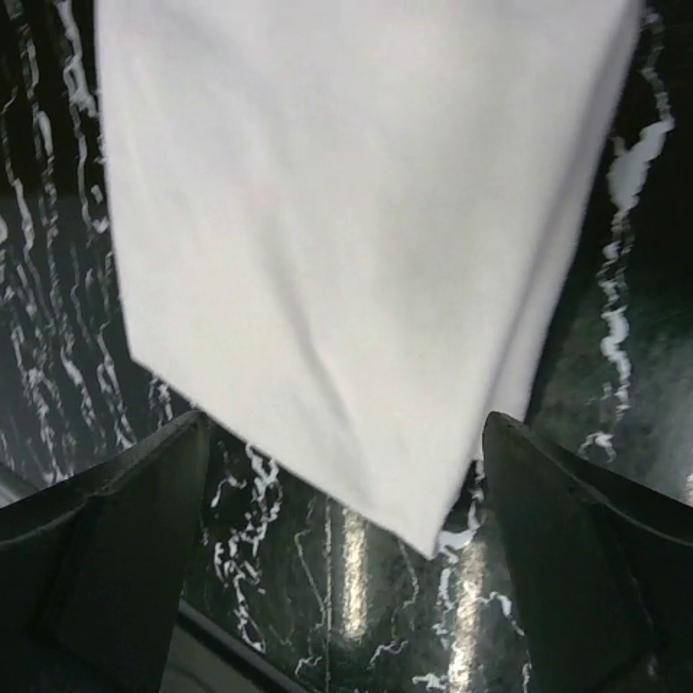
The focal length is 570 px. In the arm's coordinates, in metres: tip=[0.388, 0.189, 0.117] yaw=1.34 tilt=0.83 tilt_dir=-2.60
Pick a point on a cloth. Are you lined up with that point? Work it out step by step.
Cloth: pixel (350, 181)
Spot straight below the gripper: (467, 356)
Gap right in the image ≈ -0.052 m
Gap up in the image ≈ 0.060 m
Image right, in the arm's axes = (cos(yaw), sin(yaw)) = (cos(1.34), sin(1.34)) = (0.229, 0.973)
Image up, in the arm's axes = (-sin(yaw), cos(yaw)) = (-0.973, 0.229)
Move = gap right * image right + gap up * image up = -0.052 * (0.229, 0.973) + 0.060 * (-0.973, 0.229) = (-0.070, -0.037) m
New position = tip + move = (0.388, 0.189) + (-0.070, -0.037) = (0.318, 0.152) m
Distance to move = sqrt((-0.070)^2 + (-0.037)^2) = 0.079 m
Lined up (within 0.02 m)? 0.079 >= 0.02, so no
